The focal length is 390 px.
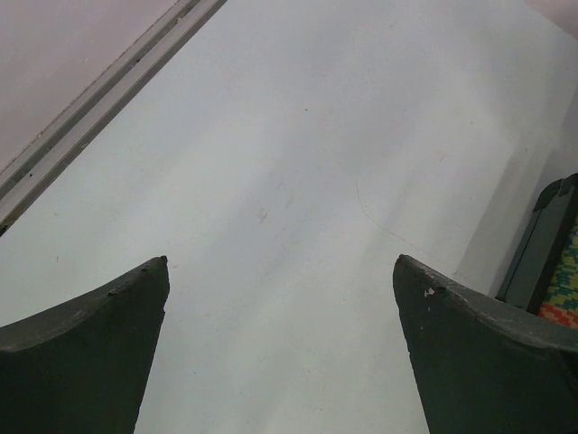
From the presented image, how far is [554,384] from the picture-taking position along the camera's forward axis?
0.201ft

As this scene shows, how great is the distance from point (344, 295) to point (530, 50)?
0.41m

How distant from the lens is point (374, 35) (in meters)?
0.46

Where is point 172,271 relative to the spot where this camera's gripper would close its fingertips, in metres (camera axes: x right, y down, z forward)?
(-0.100, 0.029, 0.195)

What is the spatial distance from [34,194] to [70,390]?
0.33 meters

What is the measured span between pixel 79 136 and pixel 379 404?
379 mm

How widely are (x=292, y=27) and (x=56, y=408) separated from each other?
0.44 m

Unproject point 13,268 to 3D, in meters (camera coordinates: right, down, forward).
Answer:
(-0.229, 0.043, 0.318)

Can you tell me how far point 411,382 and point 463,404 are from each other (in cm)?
30.2

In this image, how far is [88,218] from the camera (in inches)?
13.38

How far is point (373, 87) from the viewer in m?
0.44

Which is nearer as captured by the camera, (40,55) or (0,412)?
(0,412)

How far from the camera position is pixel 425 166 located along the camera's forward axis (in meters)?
0.43

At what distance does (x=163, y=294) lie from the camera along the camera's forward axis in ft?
0.46

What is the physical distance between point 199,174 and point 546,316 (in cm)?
34.2

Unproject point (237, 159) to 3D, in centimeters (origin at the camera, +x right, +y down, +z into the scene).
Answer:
(-5.1, -5.6, 38.2)

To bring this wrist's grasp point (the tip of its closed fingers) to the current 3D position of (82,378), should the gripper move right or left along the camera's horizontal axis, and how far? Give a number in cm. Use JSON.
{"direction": "left", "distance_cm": 4.2}

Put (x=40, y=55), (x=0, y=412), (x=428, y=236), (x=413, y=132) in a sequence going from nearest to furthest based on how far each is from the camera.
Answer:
(x=0, y=412)
(x=40, y=55)
(x=428, y=236)
(x=413, y=132)

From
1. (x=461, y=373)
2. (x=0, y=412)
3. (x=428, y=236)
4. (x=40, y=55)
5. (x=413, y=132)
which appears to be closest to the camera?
(x=0, y=412)

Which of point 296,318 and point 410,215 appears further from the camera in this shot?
point 410,215

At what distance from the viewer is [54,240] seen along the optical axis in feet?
1.08

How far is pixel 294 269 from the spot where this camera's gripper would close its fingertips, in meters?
0.22

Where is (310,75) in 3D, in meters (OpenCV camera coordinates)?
(0.023, -0.154, 0.423)

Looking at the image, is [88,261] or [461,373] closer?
[461,373]

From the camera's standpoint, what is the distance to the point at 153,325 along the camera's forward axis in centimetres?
13.2

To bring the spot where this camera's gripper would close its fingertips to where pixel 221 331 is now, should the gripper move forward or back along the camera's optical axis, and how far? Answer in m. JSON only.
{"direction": "forward", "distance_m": 0.191}

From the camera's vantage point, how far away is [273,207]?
37.8cm
